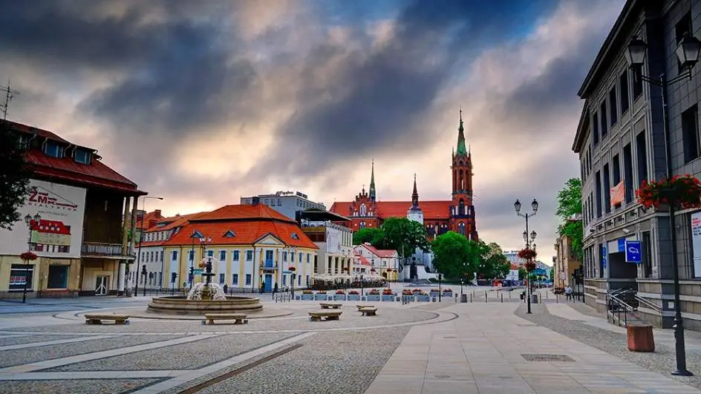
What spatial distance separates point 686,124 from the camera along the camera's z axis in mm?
22062

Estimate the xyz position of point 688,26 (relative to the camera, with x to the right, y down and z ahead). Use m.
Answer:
(13.90, -7.03, 22.05)

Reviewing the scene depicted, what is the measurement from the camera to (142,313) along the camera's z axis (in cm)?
2928

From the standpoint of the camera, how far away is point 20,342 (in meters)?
17.2

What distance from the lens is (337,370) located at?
12.5 metres

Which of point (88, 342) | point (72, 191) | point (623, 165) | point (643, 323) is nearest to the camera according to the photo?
point (88, 342)

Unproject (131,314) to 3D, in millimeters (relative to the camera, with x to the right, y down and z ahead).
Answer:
(-11417, 6164, 27953)

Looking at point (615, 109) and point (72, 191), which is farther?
point (72, 191)

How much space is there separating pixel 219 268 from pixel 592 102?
54857 millimetres

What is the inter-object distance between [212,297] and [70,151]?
27.4m

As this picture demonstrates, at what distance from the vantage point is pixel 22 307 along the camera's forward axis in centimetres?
3428

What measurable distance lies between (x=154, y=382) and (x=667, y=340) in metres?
16.9

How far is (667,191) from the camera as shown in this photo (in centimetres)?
1281

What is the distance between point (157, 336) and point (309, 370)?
9436 millimetres

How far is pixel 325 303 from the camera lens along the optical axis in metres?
40.9

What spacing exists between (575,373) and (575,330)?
12.1 m

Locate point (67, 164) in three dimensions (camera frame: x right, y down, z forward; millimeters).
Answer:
(-26670, -3076, 50406)

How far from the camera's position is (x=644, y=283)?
2483 cm

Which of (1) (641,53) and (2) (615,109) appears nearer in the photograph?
(1) (641,53)

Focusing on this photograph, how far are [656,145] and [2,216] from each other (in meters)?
25.2

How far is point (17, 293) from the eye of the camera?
44312mm

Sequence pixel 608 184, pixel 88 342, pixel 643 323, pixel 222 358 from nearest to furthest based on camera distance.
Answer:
pixel 222 358
pixel 88 342
pixel 643 323
pixel 608 184
